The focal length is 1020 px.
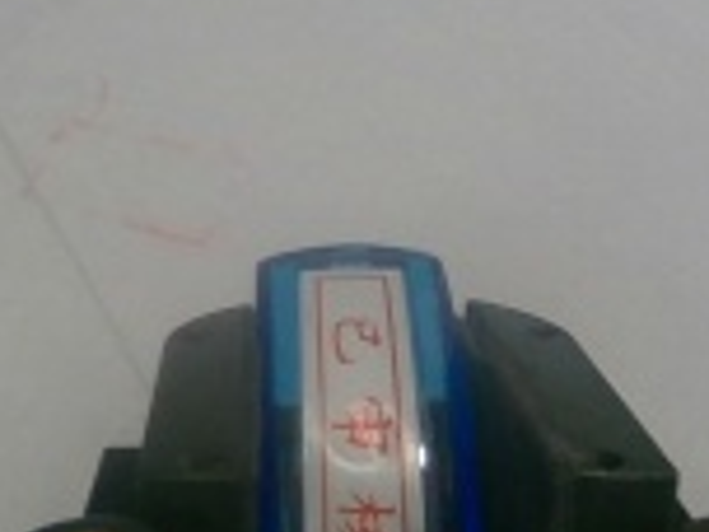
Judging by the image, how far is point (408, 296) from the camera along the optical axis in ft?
0.32

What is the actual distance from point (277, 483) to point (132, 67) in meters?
0.17

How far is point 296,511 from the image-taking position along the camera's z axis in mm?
85

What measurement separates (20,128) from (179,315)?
0.06m

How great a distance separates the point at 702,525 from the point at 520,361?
22mm

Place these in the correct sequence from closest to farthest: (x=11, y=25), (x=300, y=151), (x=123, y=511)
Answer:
1. (x=123, y=511)
2. (x=300, y=151)
3. (x=11, y=25)

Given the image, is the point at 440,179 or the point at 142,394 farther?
the point at 440,179

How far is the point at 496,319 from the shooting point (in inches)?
4.00

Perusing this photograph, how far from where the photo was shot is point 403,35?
0.789 feet

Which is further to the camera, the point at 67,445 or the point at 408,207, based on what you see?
the point at 408,207

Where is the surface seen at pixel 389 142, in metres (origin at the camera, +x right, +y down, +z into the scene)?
(0.007, -0.026, 0.222)

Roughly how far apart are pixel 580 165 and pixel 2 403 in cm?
12.7

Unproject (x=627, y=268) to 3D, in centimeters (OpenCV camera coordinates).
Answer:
(5.3, 0.1, 20.4)

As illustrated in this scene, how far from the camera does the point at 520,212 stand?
0.694 ft

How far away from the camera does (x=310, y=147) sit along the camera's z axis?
0.724 ft

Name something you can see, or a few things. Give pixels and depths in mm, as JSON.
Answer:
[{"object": "blue stamp", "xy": [366, 478], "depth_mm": 86}]

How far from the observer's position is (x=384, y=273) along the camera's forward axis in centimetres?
9.8

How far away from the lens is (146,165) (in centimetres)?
21.7
